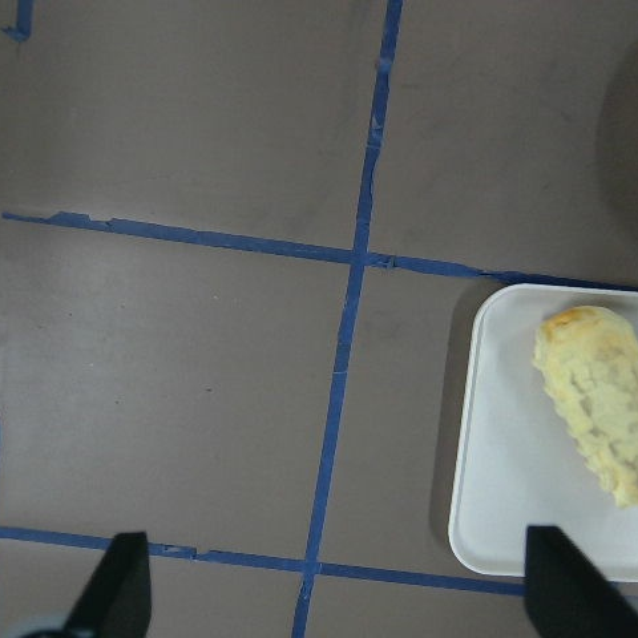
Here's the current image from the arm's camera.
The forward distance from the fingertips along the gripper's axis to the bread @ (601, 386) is 10 inches.
